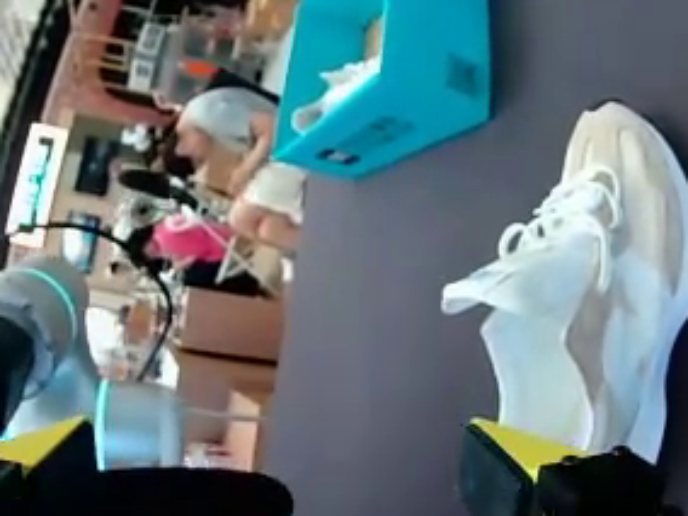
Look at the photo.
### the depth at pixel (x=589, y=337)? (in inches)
10.0 inches

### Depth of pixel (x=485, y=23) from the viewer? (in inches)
21.1 inches

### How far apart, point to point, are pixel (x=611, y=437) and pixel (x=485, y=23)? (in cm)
46.8 centimetres

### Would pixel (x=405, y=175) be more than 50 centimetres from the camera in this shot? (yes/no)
yes

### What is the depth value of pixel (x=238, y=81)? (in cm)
206.8 centimetres

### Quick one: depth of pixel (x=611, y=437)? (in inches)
10.0 inches

